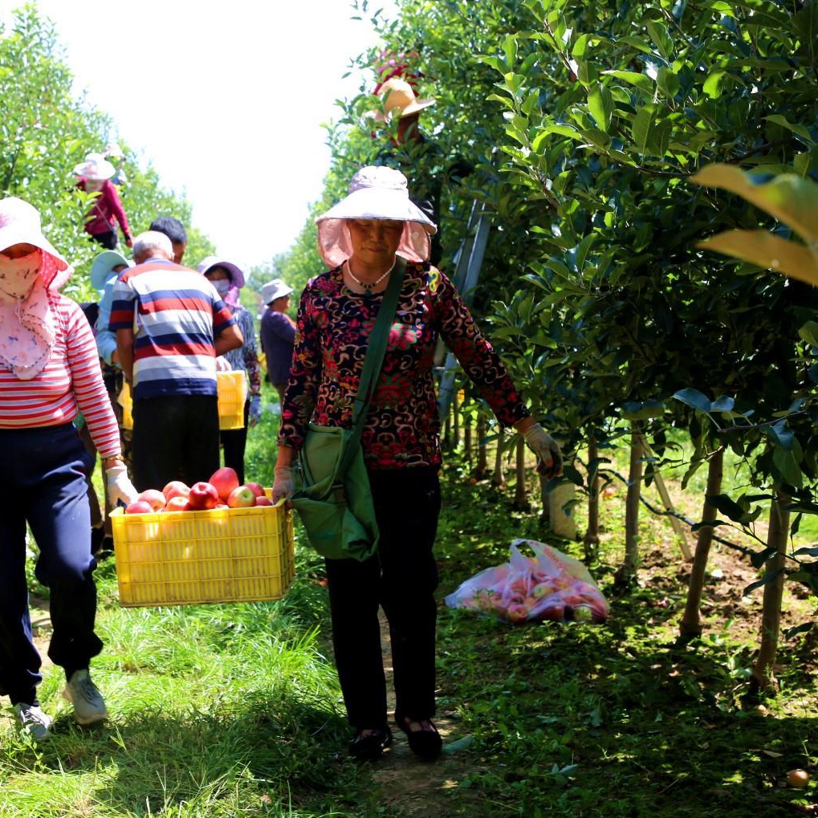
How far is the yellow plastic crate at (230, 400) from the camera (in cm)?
737.5
